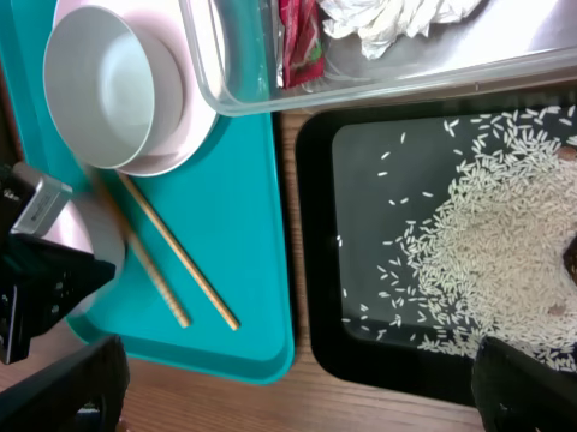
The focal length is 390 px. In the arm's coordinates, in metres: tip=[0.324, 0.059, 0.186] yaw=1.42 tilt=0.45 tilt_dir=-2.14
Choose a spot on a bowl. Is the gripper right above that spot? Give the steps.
Bowl: pixel (111, 71)
Going straight down, the gripper lands at: (413, 203)
Offset right in the image ≈ -0.270 m
Offset up in the image ≈ 0.095 m
Image right, in the arm's axes = (cos(yaw), sin(yaw)) = (cos(1.42), sin(1.42)) = (0.150, 0.989)
Image up, in the arm's axes = (-sin(yaw), cos(yaw)) = (-0.989, 0.150)
Move = offset right · image right + offset up · image up = -0.270 · (0.150, 0.989) + 0.095 · (-0.989, 0.150) = (-0.134, -0.253) m
Goal = tip + move = (0.324, 0.059) + (-0.134, -0.253) = (0.190, -0.194) m
Length of the move = √((-0.134)² + (-0.253)²) = 0.286 m
Lined up (within 0.02 m)? 0.286 ≥ 0.02, so no
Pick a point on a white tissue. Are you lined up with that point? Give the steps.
White tissue: pixel (382, 19)
Going straight down, the gripper lands at: (413, 203)
Offset right in the image ≈ -0.022 m
Offset up in the image ≈ 0.111 m
Image right, in the arm's axes = (cos(yaw), sin(yaw)) = (cos(1.42), sin(1.42)) = (0.150, 0.989)
Image up, in the arm's axes = (-sin(yaw), cos(yaw)) = (-0.989, 0.150)
Move = offset right · image right + offset up · image up = -0.022 · (0.150, 0.989) + 0.111 · (-0.989, 0.150) = (-0.113, -0.005) m
Goal = tip + move = (0.324, 0.059) + (-0.113, -0.005) = (0.211, 0.054) m
Length of the move = √((-0.113)² + (-0.005)²) = 0.113 m
Lined up (within 0.02 m)? 0.113 ≥ 0.02, so no
